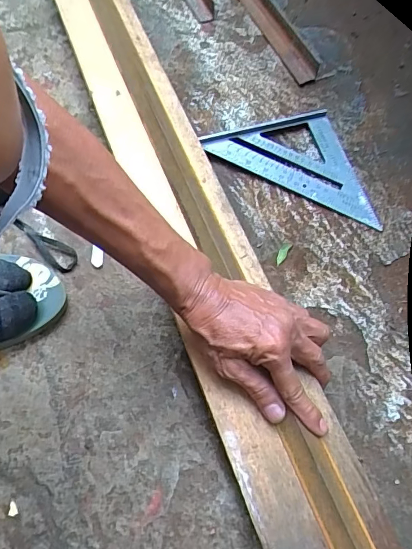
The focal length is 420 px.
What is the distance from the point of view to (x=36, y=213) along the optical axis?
0.508m

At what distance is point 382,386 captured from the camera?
0.424 metres

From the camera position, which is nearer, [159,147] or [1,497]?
[1,497]

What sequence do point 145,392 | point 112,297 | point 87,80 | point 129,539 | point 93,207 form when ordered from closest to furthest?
point 93,207 → point 129,539 → point 145,392 → point 112,297 → point 87,80

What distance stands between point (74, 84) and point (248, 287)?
0.421 meters

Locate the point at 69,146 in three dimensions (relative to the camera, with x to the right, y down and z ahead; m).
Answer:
(-0.089, -0.083, 0.275)

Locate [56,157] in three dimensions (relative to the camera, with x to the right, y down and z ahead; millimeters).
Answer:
(-96, -76, 272)

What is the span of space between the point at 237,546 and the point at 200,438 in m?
0.094

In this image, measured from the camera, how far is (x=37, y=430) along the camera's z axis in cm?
40.9

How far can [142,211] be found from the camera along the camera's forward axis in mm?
319

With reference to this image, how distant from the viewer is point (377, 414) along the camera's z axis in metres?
0.414

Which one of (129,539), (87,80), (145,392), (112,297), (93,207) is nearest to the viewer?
(93,207)

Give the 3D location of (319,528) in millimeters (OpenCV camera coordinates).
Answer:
(92, 206, 341)

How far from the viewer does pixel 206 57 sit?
624 millimetres

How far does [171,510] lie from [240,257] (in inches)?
9.84

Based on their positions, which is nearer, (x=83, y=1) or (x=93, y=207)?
(x=93, y=207)

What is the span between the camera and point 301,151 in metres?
0.554

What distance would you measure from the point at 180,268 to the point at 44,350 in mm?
197

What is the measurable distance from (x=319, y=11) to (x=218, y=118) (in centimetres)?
29.6

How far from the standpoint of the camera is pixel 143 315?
458 mm

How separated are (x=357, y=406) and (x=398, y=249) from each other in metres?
0.189

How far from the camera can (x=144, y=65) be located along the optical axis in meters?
0.563

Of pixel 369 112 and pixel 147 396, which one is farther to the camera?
pixel 369 112
